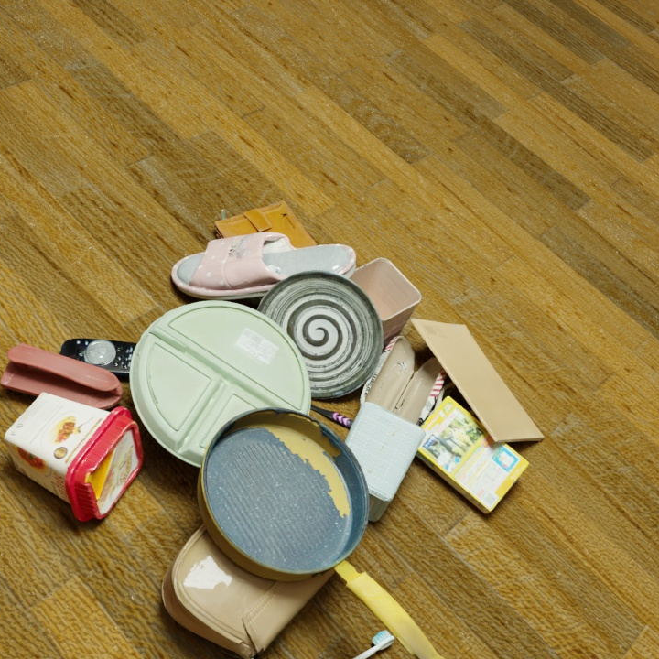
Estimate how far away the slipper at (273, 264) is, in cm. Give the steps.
Edges: (172, 281), (354, 251)
Actual span across the view ≈ 26.0 cm
Span in pixels = √((354 - 172)² + (281 - 251)²) = 184 px
Focal length ≈ 840 px
Distance = focal length × actual span / span in pixels = 840 × 26.0 / 184 = 118.7 cm
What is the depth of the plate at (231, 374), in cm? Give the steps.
Edges: (137, 415), (292, 341)
Actual span across the view ≈ 21.0 cm
Span in pixels = √((292 - 137)² + (415 - 341)²) = 172 px
Distance = focal length × actual span / span in pixels = 840 × 21.0 / 172 = 102.6 cm
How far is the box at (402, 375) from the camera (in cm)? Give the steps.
Edges: (400, 335), (361, 406)
Actual span across the view ≈ 11.1 cm
Span in pixels = √((400 - 361)² + (406 - 335)²) = 81 px
Distance = focal length × actual span / span in pixels = 840 × 11.1 / 81 = 115.1 cm
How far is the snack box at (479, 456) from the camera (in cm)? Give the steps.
Edges: (425, 419), (509, 490)
Actual span across the view ≈ 14.6 cm
Span in pixels = √((509 - 425)² + (490 - 419)²) = 110 px
Distance = focal length × actual span / span in pixels = 840 × 14.6 / 110 = 111.5 cm
